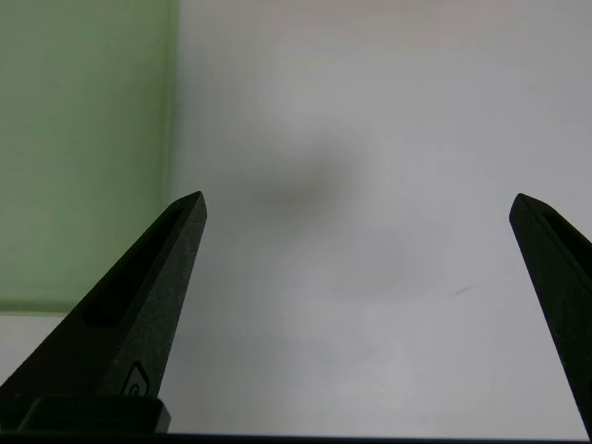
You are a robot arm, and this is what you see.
[request] What depth does the camera see the surface at (71, 283) at? (in centimeters) Leave out the unit.
[reply] 26.6
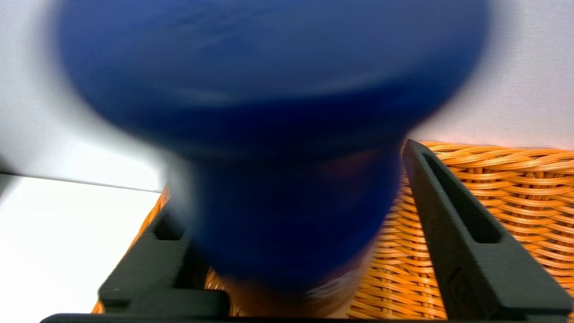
[request] What depth does the camera see the surface at (60, 130) at? (in centimeters) Leave out the unit.
[reply] 22.6
